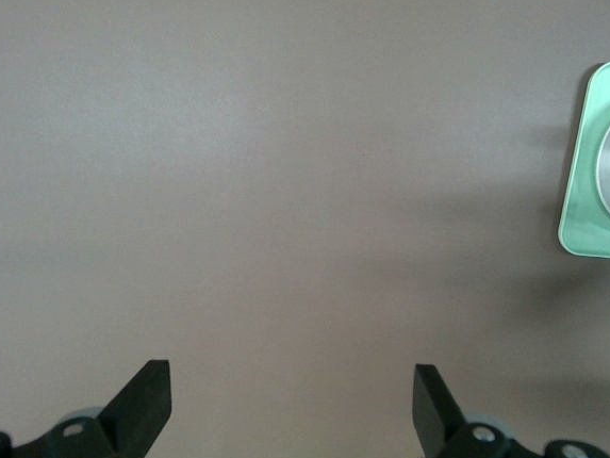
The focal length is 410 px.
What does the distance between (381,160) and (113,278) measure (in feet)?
1.36

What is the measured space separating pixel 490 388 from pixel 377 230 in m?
0.30

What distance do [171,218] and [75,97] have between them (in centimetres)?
20.2

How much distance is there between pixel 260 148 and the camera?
1.851ft

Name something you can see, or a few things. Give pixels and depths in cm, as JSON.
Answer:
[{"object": "tray", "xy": [580, 195], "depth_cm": 56.4}]

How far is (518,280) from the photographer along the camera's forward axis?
590mm

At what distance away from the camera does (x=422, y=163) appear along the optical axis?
565mm

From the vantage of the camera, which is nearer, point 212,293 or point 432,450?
point 432,450

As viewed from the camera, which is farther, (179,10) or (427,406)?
(179,10)

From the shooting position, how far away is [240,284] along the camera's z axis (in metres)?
0.60

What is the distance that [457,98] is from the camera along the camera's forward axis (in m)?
0.55

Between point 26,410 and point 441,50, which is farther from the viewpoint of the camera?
point 26,410

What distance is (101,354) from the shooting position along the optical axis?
2.024ft

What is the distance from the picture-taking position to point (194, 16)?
0.54 meters

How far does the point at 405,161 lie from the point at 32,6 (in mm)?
522

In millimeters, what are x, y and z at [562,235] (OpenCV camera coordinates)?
(369, 10, 574)

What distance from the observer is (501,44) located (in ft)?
1.76

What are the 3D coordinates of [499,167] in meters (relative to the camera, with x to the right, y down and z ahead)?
(0.271, -0.085, 0.564)
